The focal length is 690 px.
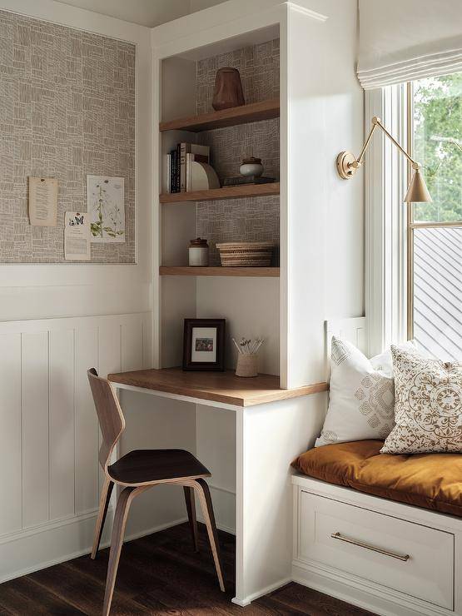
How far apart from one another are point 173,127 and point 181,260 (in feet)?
2.12

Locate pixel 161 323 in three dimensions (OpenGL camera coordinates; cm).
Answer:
(-34, -7, -337)

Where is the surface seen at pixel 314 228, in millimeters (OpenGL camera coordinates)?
(349, 333, -2906)

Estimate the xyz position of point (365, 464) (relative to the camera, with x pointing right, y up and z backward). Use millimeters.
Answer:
(502, -584, -2582)

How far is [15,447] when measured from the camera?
2871 millimetres

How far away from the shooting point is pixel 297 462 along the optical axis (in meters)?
2.80

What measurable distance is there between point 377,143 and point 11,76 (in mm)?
1596

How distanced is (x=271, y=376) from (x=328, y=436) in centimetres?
41

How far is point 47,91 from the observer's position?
2951mm

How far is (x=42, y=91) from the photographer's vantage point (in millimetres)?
2934

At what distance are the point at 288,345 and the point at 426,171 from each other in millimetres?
1001

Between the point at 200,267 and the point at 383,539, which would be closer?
the point at 383,539

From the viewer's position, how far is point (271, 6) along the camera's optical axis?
2803 millimetres

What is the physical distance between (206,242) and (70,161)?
757 mm

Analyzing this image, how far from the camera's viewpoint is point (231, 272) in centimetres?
302

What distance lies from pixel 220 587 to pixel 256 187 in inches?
63.9

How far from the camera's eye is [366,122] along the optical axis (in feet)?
10.3

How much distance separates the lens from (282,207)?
278cm

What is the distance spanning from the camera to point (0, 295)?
281 centimetres

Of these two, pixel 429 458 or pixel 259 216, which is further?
pixel 259 216

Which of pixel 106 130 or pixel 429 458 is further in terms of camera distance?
pixel 106 130
